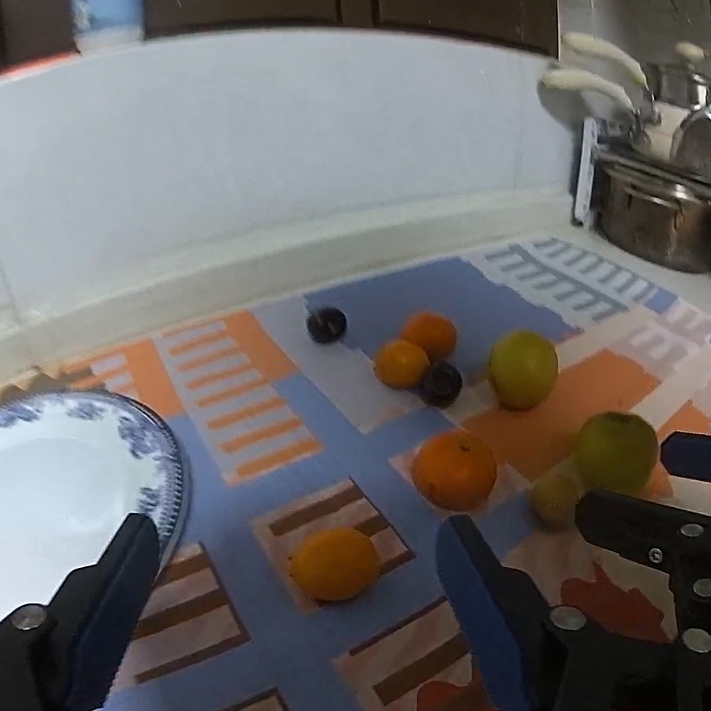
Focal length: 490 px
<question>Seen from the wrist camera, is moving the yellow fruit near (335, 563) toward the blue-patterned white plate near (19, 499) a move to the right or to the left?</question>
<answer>Left</answer>
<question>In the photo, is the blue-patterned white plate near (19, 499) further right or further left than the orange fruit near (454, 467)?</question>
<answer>Left</answer>
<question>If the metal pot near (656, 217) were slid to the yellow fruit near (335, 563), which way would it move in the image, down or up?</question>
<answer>Down</answer>
